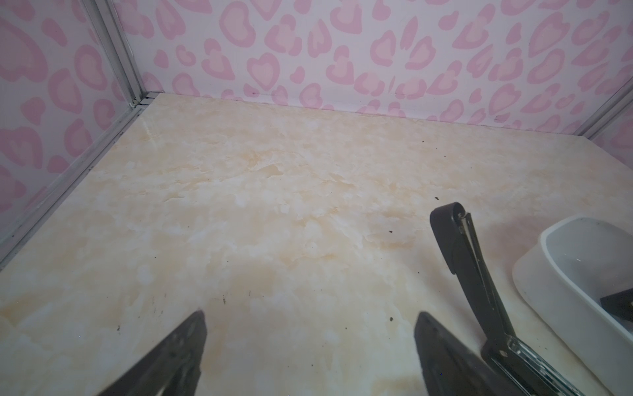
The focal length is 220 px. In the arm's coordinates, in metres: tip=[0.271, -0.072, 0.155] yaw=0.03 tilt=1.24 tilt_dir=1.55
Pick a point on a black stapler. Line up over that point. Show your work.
Black stapler: at (475, 274)
Where the gripper would land: (284, 380)
Error right in the picture: about 0.170 m
Error up in the picture: about 0.065 m
Picture right, in the arm's axes = (cos(yaw), sin(yaw)) = (cos(0.03), sin(0.03)) = (1.000, 0.030)
Picture up, in the arm's axes = (-sin(yaw), cos(yaw)) = (-0.030, 1.000)
Move = error right * picture right + error up * picture up = 0.170 * (1.000, 0.030) + 0.065 * (-0.030, 1.000) = (0.168, 0.070) m
New position = tip + move = (0.271, -0.072) + (0.168, 0.070) = (0.439, -0.002) m
Length of the move = sqrt(0.168^2 + 0.070^2) = 0.182 m
Lined up to begin with (within 0.02 m)? 0.182 >= 0.02, so no
